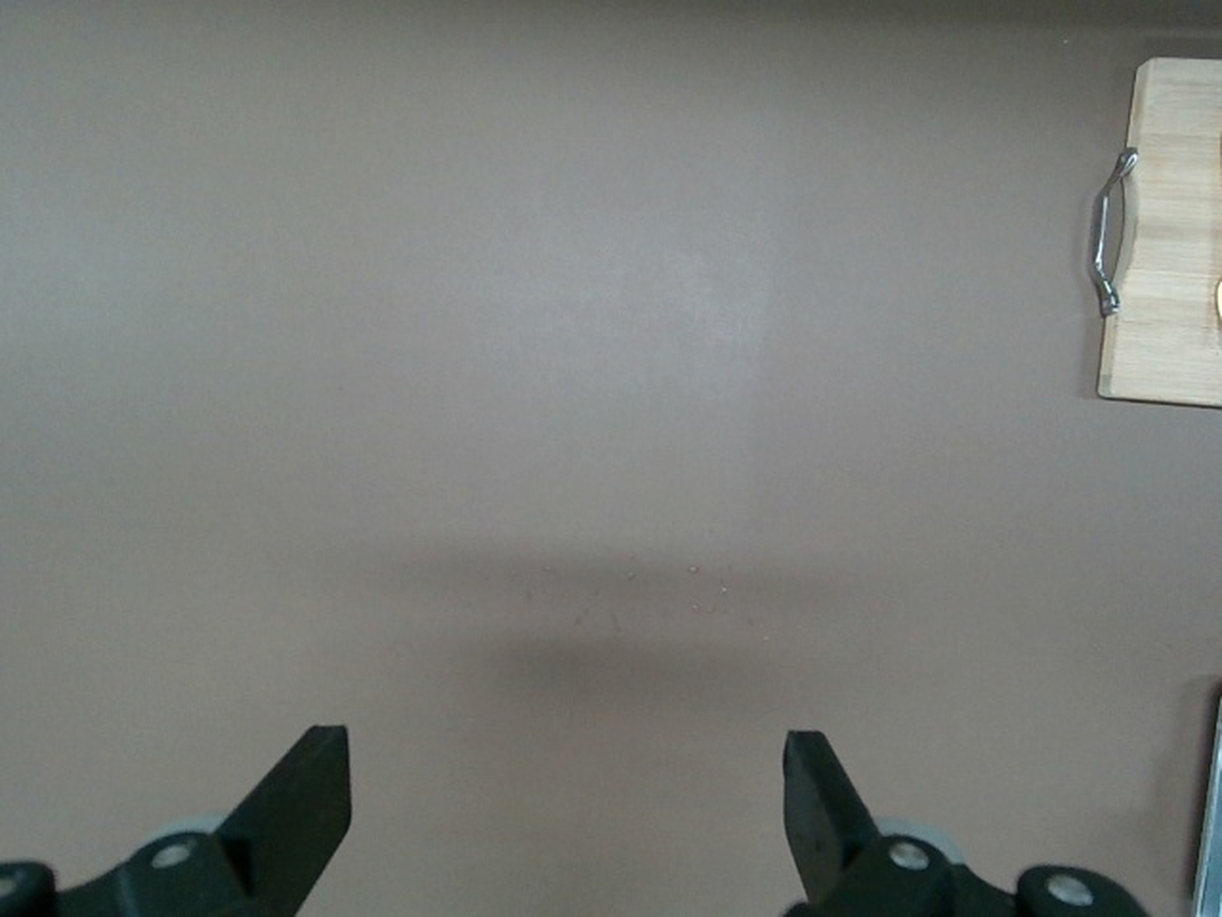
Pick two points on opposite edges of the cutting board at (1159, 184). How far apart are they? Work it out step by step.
Real size ≈ 24.0 cm
Edges: (1159, 60), (1159, 400)
Size in pixels = 400 - 60 = 340 px
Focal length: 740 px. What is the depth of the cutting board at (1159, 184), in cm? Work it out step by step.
Distance from the camera = focal length · real size / size in pixels = 740 · 24.0 / 340 = 52.2 cm
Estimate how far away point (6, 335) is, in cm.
57.3
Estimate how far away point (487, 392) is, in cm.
56.2
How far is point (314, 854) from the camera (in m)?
0.132
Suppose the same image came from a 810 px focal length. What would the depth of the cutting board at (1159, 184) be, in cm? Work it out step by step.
Distance from the camera = focal length · real size / size in pixels = 810 · 24.0 / 340 = 57.2 cm
